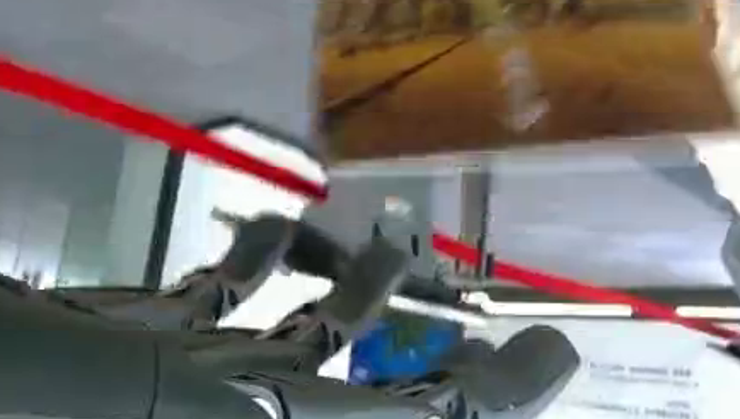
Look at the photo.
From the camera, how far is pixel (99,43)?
286.0 centimetres from the camera.
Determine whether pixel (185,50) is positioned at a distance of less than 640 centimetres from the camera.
Yes.
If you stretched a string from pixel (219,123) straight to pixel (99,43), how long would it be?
About 84.6 centimetres.
